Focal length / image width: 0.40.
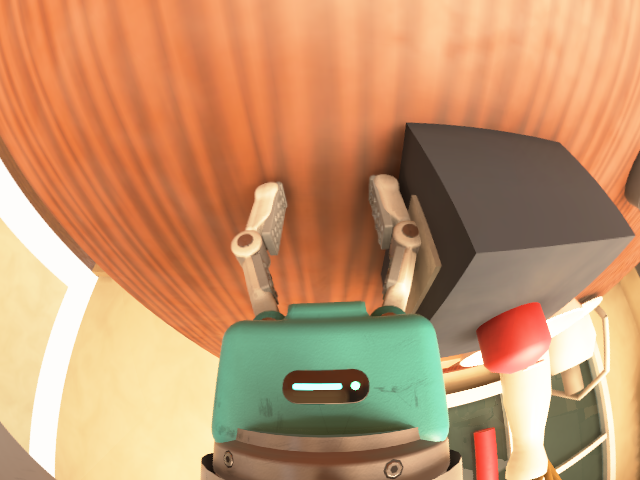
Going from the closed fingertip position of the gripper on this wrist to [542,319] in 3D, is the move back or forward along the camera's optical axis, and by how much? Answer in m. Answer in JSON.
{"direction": "back", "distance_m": 0.042}

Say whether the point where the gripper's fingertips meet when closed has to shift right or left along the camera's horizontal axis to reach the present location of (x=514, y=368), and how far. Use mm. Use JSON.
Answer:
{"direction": "right", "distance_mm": 80}

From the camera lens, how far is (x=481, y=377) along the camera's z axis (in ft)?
3.484

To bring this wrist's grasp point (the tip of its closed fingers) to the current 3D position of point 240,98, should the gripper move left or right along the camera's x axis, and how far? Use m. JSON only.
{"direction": "left", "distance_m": 0.036}

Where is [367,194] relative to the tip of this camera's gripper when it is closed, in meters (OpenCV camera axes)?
(0.021, -0.006, 0.011)

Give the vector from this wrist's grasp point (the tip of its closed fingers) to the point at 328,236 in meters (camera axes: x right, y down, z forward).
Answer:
(0.002, 0.016, 0.037)

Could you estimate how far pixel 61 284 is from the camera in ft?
6.771

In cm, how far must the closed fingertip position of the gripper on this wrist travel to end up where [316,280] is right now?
9.2

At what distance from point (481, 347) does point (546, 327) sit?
0.033 meters

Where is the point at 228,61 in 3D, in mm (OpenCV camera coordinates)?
(-35, -68, 76)

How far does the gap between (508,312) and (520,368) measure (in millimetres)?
27

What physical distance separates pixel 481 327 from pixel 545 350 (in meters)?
0.034

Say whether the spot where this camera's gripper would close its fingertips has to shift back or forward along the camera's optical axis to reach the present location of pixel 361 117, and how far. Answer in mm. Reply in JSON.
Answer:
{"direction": "back", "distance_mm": 22}

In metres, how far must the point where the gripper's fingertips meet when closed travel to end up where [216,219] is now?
0.070

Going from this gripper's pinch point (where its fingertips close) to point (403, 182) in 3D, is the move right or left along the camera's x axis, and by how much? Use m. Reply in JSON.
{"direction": "right", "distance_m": 0.036}

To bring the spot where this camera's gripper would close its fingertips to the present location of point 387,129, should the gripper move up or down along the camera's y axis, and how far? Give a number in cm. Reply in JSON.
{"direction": "up", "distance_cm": 3.0}

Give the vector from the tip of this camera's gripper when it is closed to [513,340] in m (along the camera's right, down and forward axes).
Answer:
(0.076, 0.059, -0.041)

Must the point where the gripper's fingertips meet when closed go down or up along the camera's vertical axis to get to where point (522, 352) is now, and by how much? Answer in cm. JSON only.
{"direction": "down", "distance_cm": 6.4}

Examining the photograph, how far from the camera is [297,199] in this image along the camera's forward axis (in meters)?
0.133

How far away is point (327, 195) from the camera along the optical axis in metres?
0.131
